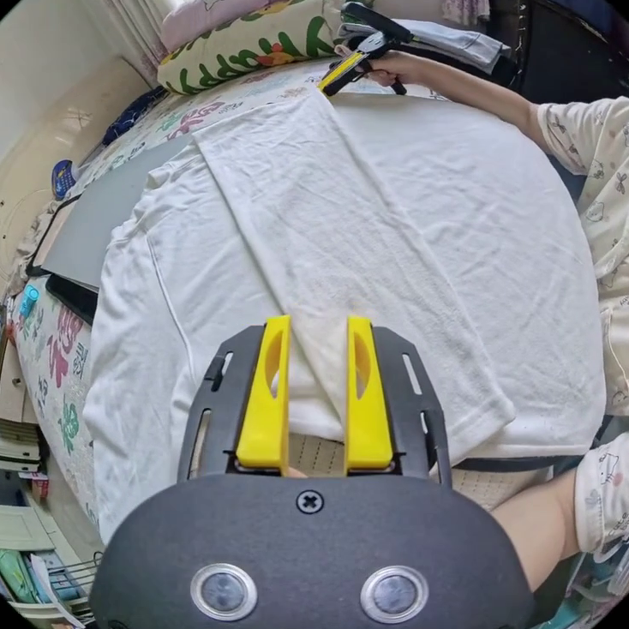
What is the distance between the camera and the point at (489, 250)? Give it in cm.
36 centimetres.
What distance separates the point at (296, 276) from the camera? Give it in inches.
17 inches.
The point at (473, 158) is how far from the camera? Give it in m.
0.43 metres.
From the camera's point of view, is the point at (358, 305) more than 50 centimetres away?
No.
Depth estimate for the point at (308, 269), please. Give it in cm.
42 centimetres.
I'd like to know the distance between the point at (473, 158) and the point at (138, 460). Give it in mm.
1022 millimetres.
